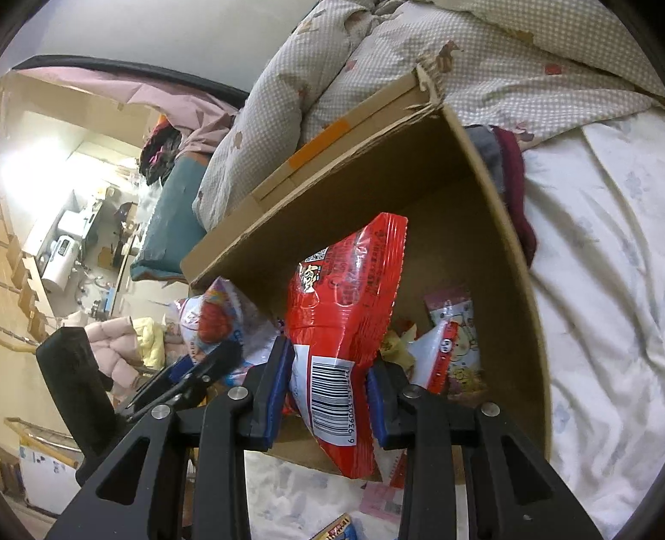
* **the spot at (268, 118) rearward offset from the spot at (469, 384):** 17.1 cm.
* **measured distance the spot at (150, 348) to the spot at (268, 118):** 219.2 cm.
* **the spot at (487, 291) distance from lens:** 17.3 cm.
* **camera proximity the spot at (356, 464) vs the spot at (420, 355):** The spot at (356, 464).
